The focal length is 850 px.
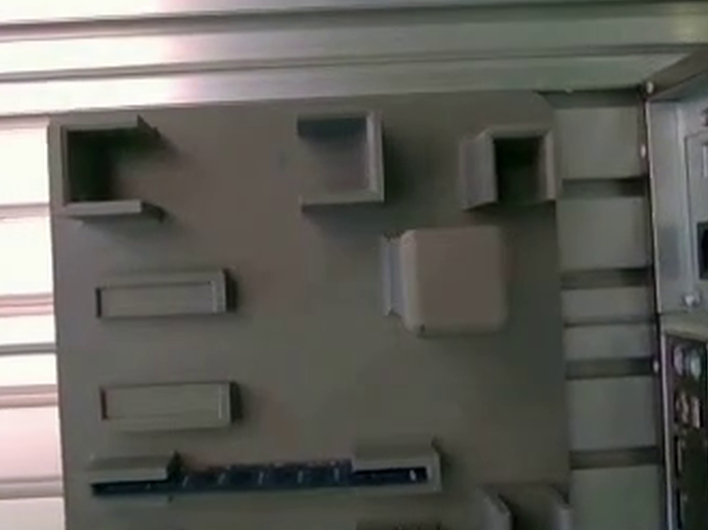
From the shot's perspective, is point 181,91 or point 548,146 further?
point 181,91

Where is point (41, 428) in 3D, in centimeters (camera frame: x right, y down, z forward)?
(-13.6, 7.1, 36.6)

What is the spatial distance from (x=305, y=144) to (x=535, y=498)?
0.588ft

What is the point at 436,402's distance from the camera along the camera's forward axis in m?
0.37

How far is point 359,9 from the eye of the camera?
0.37 metres

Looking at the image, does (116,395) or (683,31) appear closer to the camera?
(116,395)

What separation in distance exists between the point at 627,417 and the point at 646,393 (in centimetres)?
1.3

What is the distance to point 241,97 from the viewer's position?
14.57 inches

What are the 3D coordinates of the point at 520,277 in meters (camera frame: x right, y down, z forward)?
(0.072, 0.005, 0.372)

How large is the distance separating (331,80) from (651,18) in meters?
0.14

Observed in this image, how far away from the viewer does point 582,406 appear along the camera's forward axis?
0.38 m

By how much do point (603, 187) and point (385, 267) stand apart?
0.10m

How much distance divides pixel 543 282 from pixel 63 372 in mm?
211

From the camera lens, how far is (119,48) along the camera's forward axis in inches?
14.49

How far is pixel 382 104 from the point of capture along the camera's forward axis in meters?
0.37

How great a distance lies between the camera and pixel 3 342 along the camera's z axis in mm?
366

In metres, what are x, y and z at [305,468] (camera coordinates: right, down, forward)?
(-0.020, 0.085, 0.356)

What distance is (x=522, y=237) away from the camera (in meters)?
0.37

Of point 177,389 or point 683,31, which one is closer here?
point 177,389

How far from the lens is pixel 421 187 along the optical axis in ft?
1.21

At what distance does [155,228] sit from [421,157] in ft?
0.39
